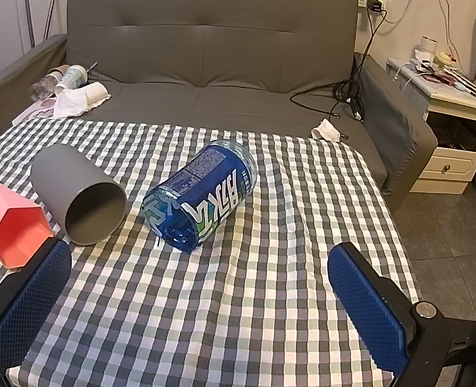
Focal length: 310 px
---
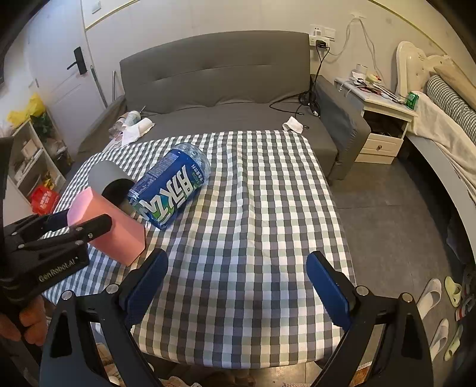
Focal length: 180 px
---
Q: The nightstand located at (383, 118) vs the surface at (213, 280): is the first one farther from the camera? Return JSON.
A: {"value": true}
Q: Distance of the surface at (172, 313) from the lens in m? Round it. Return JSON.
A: {"value_m": 0.16}
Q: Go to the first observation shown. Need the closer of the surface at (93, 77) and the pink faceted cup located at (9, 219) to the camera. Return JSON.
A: {"value": "pink faceted cup located at (9, 219)"}
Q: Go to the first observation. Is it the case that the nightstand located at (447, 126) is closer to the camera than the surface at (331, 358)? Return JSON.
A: {"value": false}
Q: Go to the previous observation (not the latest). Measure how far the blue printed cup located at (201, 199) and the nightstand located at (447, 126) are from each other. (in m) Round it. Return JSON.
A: {"value_m": 1.37}
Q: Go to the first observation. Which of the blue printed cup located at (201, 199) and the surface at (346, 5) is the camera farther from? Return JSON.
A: {"value": "surface at (346, 5)"}
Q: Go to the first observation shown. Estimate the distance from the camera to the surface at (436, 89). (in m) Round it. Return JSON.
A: {"value_m": 0.90}
